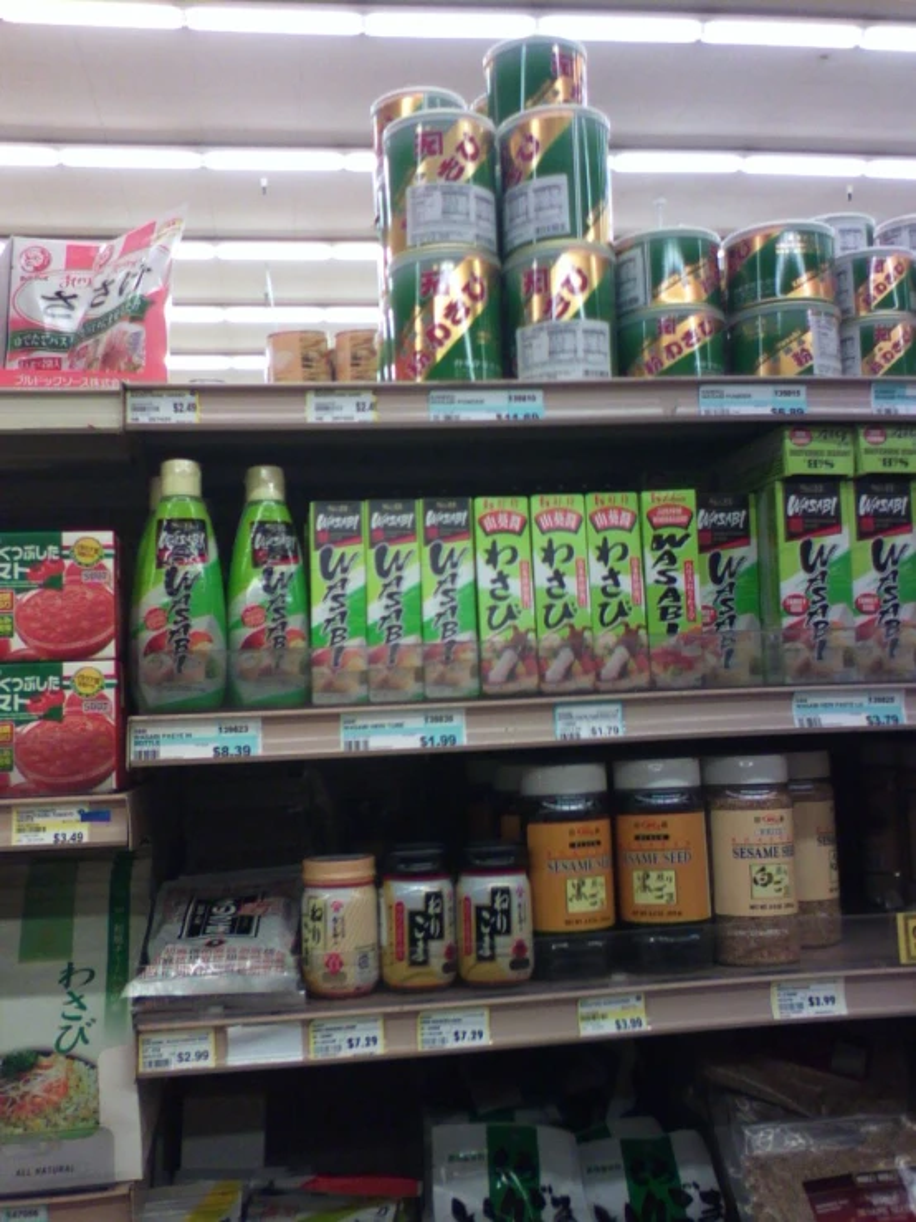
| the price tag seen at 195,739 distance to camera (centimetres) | 106.8 |
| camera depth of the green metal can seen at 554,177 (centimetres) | 115.9 |
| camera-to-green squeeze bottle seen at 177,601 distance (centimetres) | 111.0 |
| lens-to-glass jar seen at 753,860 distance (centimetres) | 112.9 |
